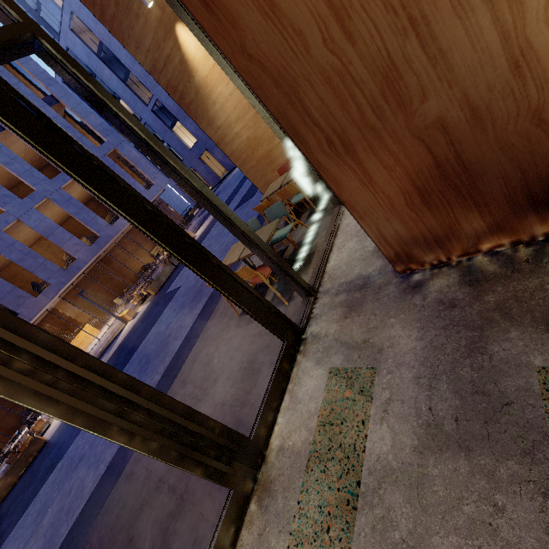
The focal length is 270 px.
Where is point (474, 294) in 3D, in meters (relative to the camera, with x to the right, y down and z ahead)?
(1.55, 0.16, 2.12)

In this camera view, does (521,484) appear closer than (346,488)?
Yes

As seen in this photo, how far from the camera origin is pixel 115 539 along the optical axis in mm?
3311

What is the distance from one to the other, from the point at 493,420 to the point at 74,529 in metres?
7.06

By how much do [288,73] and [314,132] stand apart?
0.41 metres

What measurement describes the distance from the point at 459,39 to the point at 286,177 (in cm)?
437

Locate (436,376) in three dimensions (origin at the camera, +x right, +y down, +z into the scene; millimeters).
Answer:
(1146, 721, 1946)

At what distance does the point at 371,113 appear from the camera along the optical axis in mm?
1799

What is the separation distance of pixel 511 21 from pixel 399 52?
49cm

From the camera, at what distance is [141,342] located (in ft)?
34.3

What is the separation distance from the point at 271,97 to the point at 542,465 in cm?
263

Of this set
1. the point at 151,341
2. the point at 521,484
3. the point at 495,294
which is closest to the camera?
the point at 521,484

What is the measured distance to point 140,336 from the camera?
1120 centimetres

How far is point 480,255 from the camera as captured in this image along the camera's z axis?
2305 mm

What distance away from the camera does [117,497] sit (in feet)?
12.7

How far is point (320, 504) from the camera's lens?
1.94 metres

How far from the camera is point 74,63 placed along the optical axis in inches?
89.5

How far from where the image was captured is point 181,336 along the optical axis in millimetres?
7613

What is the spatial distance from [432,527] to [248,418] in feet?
6.36

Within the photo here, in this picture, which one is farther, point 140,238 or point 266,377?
point 140,238

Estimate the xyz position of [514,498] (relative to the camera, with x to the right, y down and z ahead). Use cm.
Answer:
(117, 109, 134)

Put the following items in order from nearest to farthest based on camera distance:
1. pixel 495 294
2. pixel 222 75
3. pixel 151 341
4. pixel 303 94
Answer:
pixel 303 94
pixel 495 294
pixel 222 75
pixel 151 341

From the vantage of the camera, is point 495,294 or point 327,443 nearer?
point 495,294
